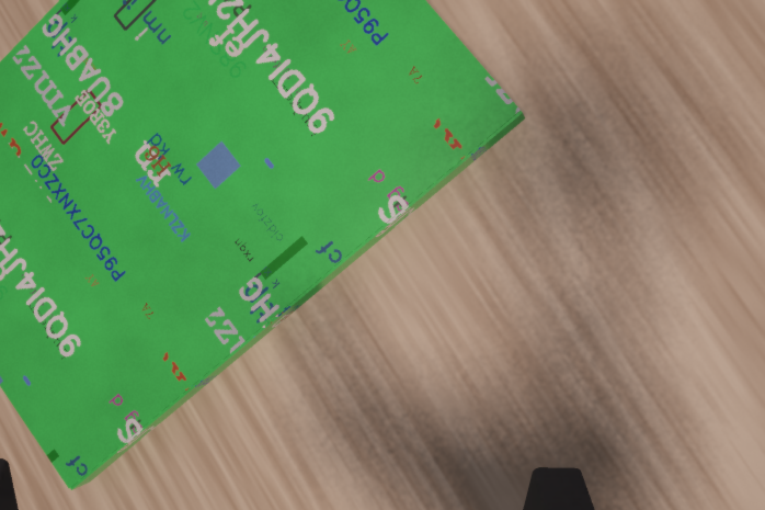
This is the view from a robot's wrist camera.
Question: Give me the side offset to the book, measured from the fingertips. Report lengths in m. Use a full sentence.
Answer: Measured left/right from the fingertips, the book sits 0.041 m left.

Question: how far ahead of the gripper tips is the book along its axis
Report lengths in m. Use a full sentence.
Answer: The fingertips would come level with the book after a forward move of 0.210 m.

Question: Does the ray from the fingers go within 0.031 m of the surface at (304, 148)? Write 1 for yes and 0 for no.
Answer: 0

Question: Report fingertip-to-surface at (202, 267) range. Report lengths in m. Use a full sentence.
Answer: Right now, the surface at (202, 267) is 0.213 m from the gripper tips.

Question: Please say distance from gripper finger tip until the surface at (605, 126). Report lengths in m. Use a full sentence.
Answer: The distance separating the surface at (605, 126) from the fingertips is 0.224 m.

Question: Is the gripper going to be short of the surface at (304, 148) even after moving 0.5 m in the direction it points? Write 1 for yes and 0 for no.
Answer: 0

